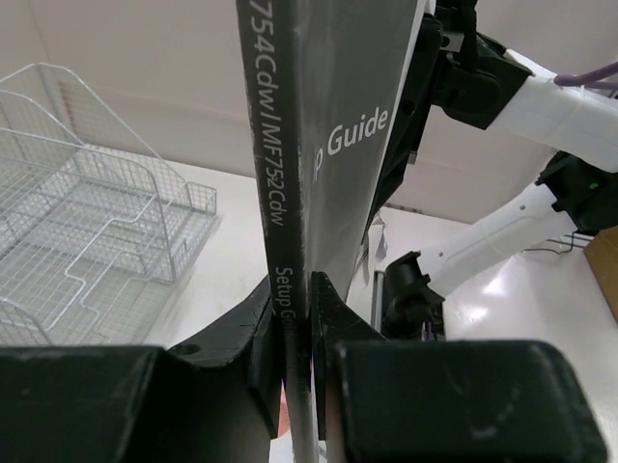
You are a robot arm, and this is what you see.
Given the surface at <465, 215> and the surface at <289, 166>, return the one closer to the camera. -> The surface at <289, 166> is in front.
Given the surface at <438, 27> and the surface at <437, 113>, return the one closer to the camera. -> The surface at <438, 27> is in front.
Given the surface at <552, 342> and the surface at <281, 73>, return the one closer to the camera. -> The surface at <281, 73> is in front.
depth of the surface at <387, 188>
(Unit: meters) -> Roughly 0.276 m.
So how far is the surface at <437, 113> from the surface at <552, 342>? (Unit: meters) -> About 0.468 m, straight-line.
How far does the surface at <465, 215> sit from the surface at <281, 73>? (Unit: meters) -> Roughly 0.858 m.
